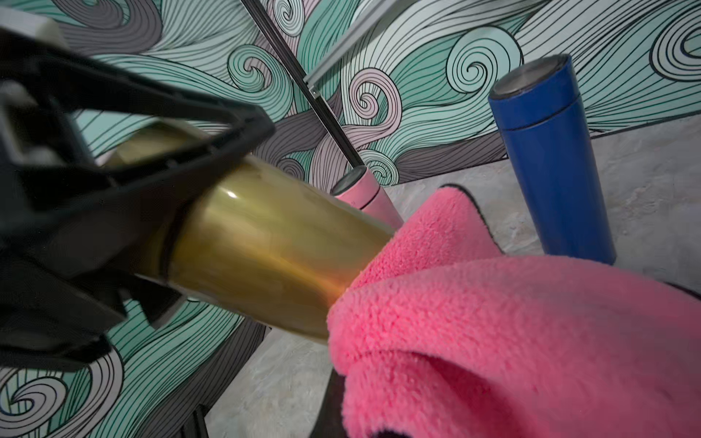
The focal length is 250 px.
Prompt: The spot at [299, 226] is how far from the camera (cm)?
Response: 9.3 centimetres

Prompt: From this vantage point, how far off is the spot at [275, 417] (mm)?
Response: 406 millimetres

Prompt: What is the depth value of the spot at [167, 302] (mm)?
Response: 116 millimetres

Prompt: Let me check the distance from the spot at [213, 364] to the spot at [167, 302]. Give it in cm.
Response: 60.9 centimetres

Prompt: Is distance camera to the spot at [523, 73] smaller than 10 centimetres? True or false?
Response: false

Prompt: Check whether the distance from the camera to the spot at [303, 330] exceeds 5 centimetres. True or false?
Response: true

